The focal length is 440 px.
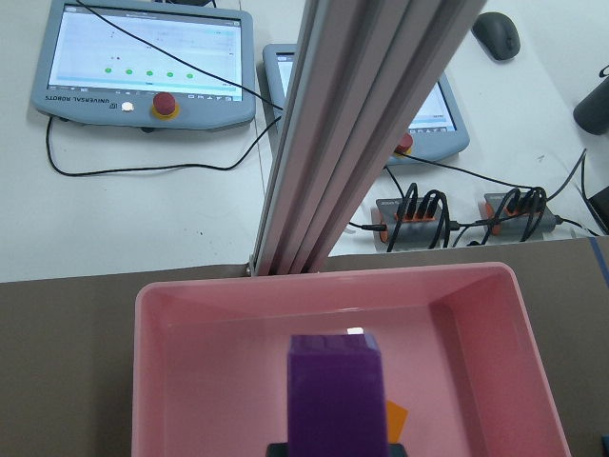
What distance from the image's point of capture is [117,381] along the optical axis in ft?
1.306

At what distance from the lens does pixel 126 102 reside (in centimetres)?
61.2

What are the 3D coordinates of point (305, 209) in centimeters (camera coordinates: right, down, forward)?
(0.1, -1.4, 29.8)

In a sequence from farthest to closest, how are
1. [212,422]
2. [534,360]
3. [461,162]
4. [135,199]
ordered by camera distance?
[461,162] > [135,199] > [212,422] > [534,360]

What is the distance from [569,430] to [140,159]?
609 millimetres

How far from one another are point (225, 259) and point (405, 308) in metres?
0.240

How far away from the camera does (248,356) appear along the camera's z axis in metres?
0.424

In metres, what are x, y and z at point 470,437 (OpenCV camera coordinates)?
(0.161, 0.200, 0.429)

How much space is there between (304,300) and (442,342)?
6.34 inches

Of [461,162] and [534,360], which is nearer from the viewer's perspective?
[534,360]

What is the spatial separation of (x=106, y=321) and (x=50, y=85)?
1.237ft

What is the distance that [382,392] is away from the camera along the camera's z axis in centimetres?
14.1

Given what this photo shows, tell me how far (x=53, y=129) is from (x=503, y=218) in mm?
645

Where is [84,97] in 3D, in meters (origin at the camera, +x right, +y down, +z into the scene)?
(-0.302, -0.183, 0.604)

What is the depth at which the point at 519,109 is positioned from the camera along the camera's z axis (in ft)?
2.591

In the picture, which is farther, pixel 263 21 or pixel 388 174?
pixel 263 21

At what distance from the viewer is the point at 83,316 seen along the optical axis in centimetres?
41.6

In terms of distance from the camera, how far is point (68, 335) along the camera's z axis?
16.03 inches

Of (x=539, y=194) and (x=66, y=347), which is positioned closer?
(x=66, y=347)

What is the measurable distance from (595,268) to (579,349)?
11.3 cm

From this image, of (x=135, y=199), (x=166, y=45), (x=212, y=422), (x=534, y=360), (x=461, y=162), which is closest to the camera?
(x=534, y=360)

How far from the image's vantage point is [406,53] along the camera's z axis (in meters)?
0.191

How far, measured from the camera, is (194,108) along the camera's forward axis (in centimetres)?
62.8
